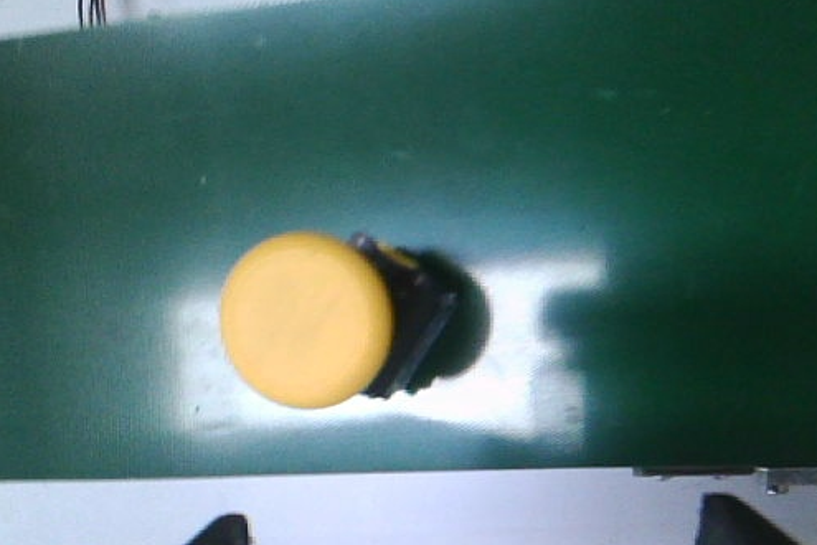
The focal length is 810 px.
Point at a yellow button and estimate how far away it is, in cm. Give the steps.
Pixel: (304, 314)
Edge pixels: (307, 233), (307, 407)
Apparent span = 407 − 233 = 174 px
Physical span ≈ 3.8 cm
Depth = focal length × physical span ÷ apparent span = 810 × 3.8 ÷ 174 = 17.7 cm
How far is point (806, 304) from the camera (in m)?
0.22
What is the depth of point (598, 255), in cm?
23.2
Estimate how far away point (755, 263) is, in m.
0.23
